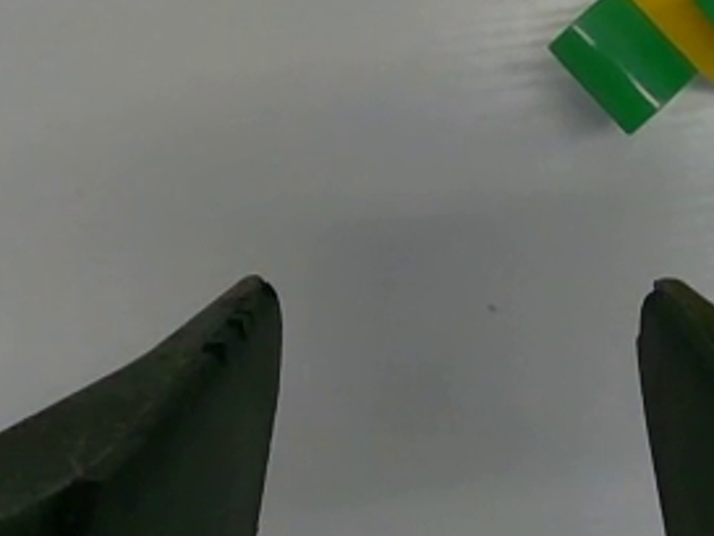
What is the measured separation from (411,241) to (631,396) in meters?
0.081

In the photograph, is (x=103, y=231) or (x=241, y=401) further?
(x=103, y=231)

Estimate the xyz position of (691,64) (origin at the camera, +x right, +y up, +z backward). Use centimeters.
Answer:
(8.6, 5.2, -25.4)

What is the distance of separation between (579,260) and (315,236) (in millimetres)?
81

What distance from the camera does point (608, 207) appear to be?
0.300m

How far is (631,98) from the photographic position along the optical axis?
0.255 metres

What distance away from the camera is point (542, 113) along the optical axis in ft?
0.982

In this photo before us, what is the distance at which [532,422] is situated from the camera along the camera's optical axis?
31.7 cm

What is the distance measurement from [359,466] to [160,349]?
0.722 ft

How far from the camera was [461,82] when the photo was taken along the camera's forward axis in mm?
303

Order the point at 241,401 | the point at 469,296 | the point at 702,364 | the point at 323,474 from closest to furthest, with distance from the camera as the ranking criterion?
1. the point at 702,364
2. the point at 241,401
3. the point at 469,296
4. the point at 323,474

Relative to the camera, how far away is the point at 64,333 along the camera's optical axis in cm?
34.6

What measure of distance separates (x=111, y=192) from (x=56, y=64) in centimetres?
4.4

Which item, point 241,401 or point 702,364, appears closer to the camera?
point 702,364

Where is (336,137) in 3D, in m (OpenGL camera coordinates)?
(-0.006, 0.040, -0.315)

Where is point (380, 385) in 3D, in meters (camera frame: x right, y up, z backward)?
(0.008, -0.036, -0.326)

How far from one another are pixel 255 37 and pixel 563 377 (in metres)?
0.140

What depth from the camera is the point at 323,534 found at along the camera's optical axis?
0.339m

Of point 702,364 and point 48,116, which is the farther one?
point 48,116

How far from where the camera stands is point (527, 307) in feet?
1.020

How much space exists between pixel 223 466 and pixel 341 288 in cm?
20.4

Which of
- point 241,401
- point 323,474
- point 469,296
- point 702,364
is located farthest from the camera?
point 323,474

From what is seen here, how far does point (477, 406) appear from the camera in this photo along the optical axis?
1.050 feet
